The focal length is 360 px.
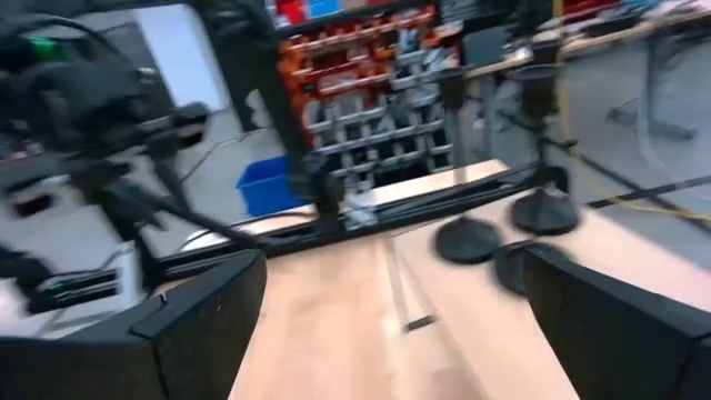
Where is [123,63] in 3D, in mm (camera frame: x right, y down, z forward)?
(-195, -115, 297)

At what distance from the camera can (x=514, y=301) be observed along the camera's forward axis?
0.282 m

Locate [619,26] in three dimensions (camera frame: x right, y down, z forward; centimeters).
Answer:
(152.9, -102.6, 207.0)

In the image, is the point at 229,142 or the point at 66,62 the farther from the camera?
the point at 229,142

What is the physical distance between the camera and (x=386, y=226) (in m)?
0.680

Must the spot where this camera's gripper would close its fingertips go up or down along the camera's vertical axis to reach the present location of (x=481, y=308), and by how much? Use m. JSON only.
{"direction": "down", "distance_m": 0.066}

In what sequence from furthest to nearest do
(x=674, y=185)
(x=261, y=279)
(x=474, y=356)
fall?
(x=674, y=185), (x=474, y=356), (x=261, y=279)

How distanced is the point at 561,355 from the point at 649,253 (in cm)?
27.6

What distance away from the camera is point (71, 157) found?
0.967 ft

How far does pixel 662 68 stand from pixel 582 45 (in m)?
0.701

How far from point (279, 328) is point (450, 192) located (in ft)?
1.347

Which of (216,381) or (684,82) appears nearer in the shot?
(216,381)

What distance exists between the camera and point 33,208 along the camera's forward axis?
30.0 cm

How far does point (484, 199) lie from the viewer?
670 mm

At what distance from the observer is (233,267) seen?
3.58 inches

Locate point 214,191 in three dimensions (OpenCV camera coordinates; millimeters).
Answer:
(-1355, -100, 3413)

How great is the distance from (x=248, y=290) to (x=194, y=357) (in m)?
0.024

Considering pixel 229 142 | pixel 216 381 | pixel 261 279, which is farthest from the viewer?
pixel 229 142

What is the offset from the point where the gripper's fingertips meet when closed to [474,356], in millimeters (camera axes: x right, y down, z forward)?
(72, 89, 140)

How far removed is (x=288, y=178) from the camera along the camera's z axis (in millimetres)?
619

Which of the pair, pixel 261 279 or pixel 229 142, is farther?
pixel 229 142

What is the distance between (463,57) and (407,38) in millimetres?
346

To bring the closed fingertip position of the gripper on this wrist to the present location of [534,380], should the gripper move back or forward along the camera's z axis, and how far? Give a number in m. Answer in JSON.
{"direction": "forward", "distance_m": 0.116}

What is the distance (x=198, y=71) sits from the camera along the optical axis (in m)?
5.422

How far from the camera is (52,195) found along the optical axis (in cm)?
30.2

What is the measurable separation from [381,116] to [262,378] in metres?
1.948

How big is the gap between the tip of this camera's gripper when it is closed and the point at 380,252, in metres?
0.524
